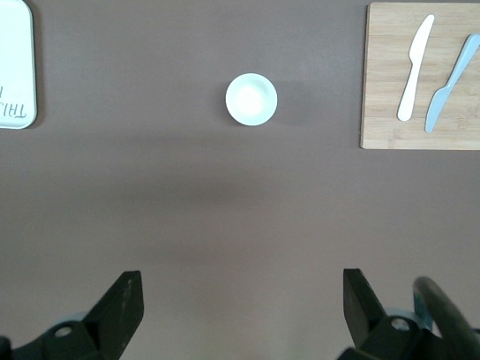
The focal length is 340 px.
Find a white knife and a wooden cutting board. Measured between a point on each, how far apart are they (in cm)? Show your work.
White knife: at (420, 39), depth ≈ 55.0 cm
Wooden cutting board: at (476, 120), depth ≈ 57.2 cm
Offset in the image plane ≈ 16.6 cm
Depth offset = 57.2 - 55.0 = 2.2 cm
Total distance = √(offset in the image plane² + depth offset²) = √(16.6² + 2.2²) = 16.7 cm
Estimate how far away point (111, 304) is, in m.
0.120
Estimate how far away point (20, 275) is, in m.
0.643
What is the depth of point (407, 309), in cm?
64.5
